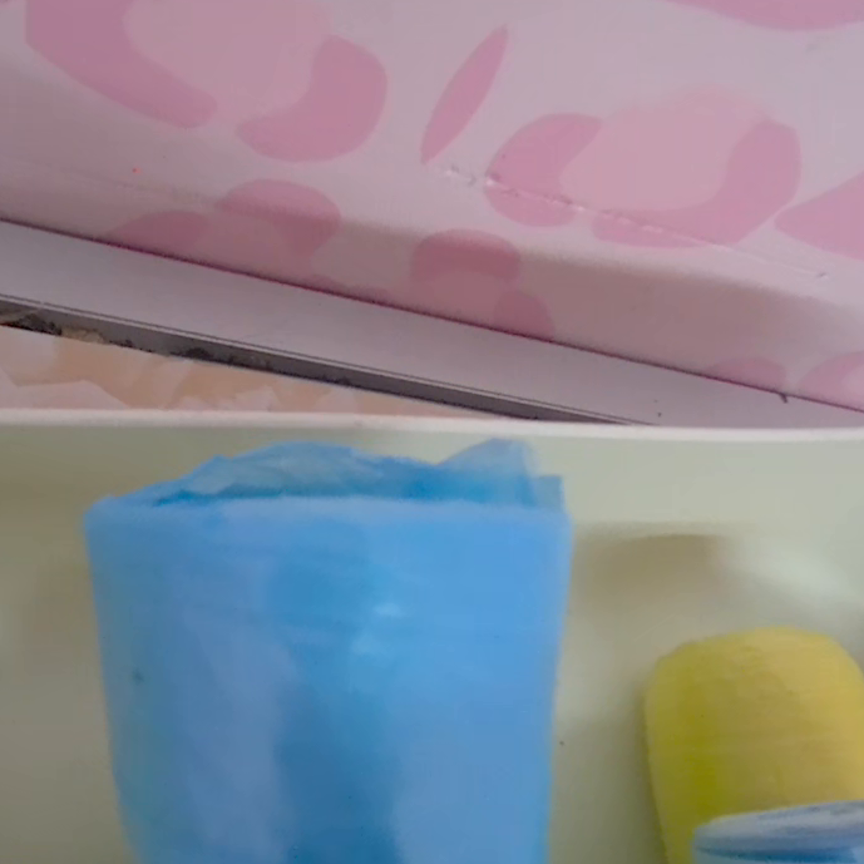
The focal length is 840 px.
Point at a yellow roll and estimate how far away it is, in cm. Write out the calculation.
Position in the image: (768, 732)
Edge pixels: (657, 809), (861, 675)
Apparent size = sqrt((861 - 657)^2 + (809 - 675)^2) = 244 px
True size: about 5.0 cm
Distance = focal length * true size / apparent size = 840 * 5.0 / 244 = 17.2 cm
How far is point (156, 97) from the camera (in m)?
0.18
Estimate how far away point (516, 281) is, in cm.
23.8
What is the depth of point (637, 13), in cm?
16.2
